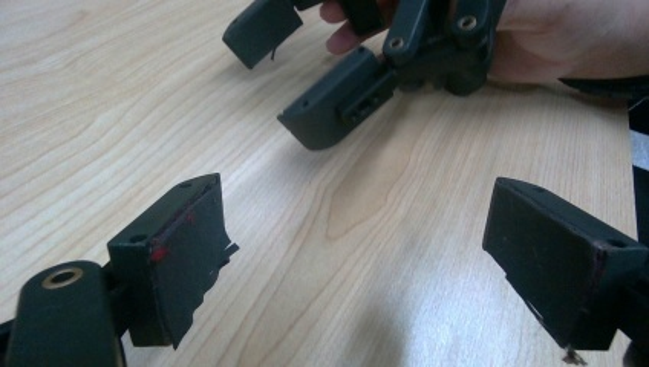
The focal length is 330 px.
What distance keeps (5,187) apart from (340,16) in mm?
177

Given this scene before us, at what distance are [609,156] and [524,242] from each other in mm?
171

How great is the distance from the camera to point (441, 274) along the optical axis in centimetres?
13.5

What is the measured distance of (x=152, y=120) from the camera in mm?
168

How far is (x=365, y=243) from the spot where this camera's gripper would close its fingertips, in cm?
3.2

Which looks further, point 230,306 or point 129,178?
point 129,178

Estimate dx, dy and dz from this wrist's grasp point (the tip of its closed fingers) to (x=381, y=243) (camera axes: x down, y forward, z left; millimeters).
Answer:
(18, 27, -15)

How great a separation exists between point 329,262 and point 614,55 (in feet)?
0.59

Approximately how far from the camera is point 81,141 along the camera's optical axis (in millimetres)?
154

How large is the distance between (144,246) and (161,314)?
0.59 inches

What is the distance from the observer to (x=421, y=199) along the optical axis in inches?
6.23

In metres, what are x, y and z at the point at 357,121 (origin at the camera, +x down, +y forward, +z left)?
(-0.023, 0.121, -0.012)

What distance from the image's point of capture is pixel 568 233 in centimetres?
6.8

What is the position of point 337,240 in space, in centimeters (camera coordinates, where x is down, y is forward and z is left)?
(2.4, 13.9, -0.5)

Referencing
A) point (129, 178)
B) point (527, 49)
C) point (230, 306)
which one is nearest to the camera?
point (230, 306)

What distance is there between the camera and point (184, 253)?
0.07 meters

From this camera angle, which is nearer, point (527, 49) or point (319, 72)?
point (527, 49)

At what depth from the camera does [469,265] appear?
0.456ft

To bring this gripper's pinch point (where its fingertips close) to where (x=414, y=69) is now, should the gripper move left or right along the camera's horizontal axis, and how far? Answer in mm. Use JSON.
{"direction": "right", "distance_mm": 22}

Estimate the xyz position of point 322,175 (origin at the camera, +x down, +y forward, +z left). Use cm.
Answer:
(-0.4, 16.0, 0.1)

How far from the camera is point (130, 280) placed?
0.06m

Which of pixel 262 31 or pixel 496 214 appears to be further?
pixel 262 31

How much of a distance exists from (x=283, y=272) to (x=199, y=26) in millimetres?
189

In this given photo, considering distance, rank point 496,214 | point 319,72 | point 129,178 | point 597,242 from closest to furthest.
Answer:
point 597,242 → point 496,214 → point 129,178 → point 319,72

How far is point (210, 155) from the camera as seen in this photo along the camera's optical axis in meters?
0.16

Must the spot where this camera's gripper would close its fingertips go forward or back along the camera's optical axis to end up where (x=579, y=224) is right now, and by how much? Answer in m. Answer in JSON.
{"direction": "back", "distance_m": 0.045}

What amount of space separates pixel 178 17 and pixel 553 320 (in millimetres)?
267
